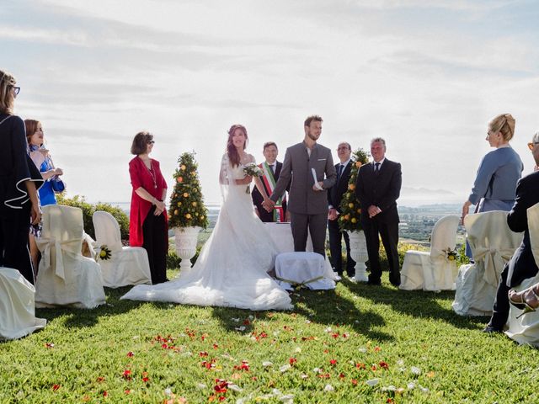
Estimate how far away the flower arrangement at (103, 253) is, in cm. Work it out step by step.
Endpoints: (104, 244), (104, 260)
Actual size ≈ 26.9 cm
Size in the image = 260 - 244 = 16 px
Focal length ≈ 530 px
Distance = focal length * actual size / size in the image = 530 * 26.9 / 16 = 891.1 cm
